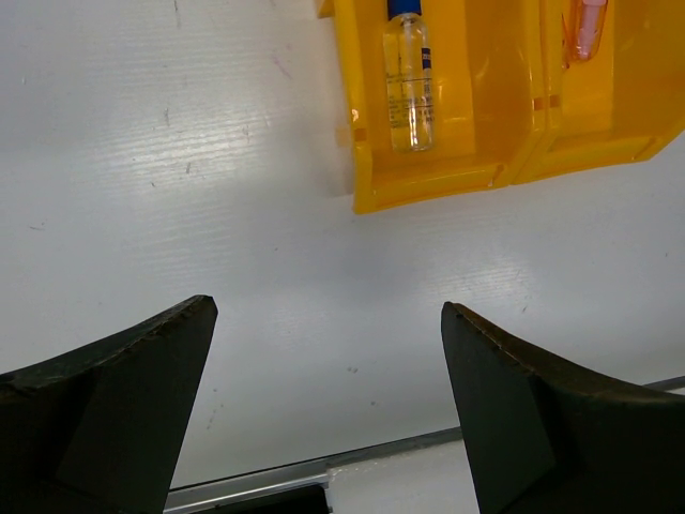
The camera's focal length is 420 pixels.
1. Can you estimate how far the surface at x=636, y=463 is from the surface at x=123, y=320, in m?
Best guess: 0.345 metres.
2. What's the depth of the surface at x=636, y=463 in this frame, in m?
About 0.055 metres from the camera.
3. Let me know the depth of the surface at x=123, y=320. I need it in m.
Approximately 0.328 metres.
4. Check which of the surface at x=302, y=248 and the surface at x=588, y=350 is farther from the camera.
That's the surface at x=588, y=350.
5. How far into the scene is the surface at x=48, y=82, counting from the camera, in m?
Approximately 0.279 metres.
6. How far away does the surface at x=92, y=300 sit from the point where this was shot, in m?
I'd estimate 0.320 metres.
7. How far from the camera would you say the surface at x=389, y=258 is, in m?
I'd say 0.348 metres.
